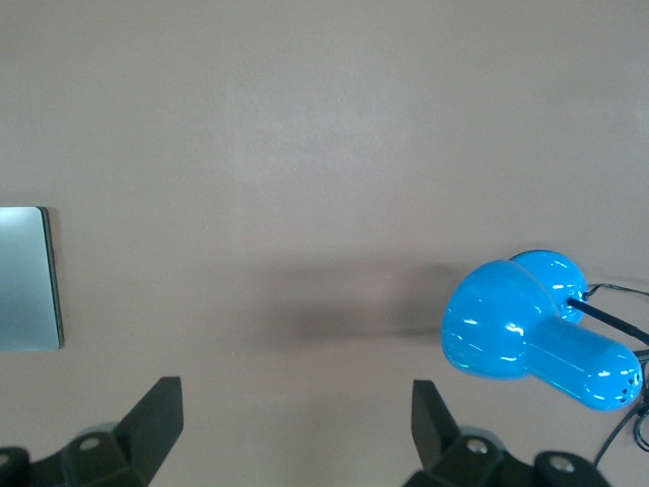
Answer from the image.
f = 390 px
The sideways correction needed to align the end effector with the lamp at (510, 327) is 7 in to the right.
Ignoring sideways offset, the lamp at (510, 327) is ahead of the fingertips along the tool axis by 6 in.
